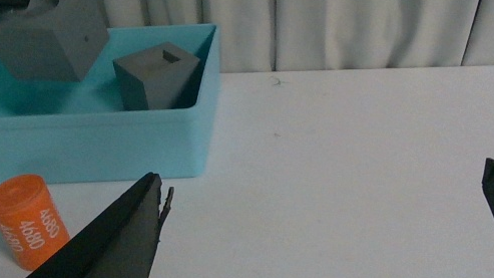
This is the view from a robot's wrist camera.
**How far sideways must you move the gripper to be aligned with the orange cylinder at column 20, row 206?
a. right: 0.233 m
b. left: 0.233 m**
b

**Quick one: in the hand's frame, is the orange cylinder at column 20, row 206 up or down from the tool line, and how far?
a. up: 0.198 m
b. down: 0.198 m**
b

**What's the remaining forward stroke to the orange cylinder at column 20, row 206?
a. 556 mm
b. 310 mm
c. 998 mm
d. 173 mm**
d

